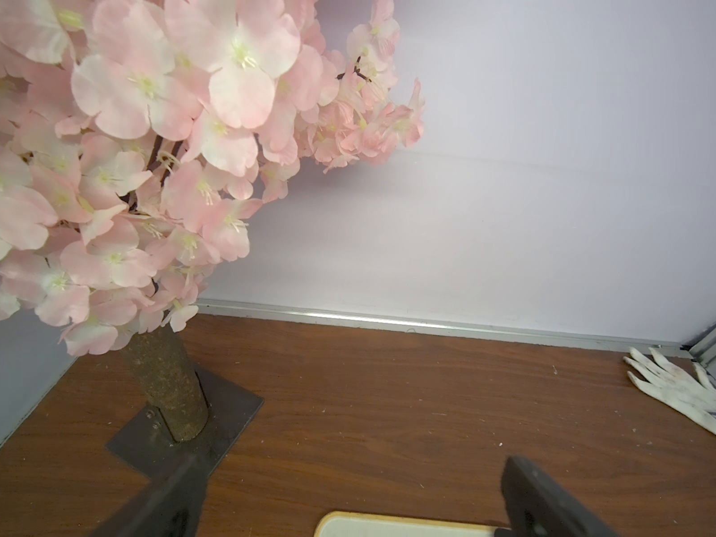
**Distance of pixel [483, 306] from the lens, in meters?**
0.56 metres

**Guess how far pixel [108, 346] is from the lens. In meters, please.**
0.18 metres

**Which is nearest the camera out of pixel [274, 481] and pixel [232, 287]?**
Pixel [274, 481]

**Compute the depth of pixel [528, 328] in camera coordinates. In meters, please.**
0.59 metres

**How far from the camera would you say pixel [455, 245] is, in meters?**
0.49 metres

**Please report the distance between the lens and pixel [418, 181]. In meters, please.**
0.43 metres

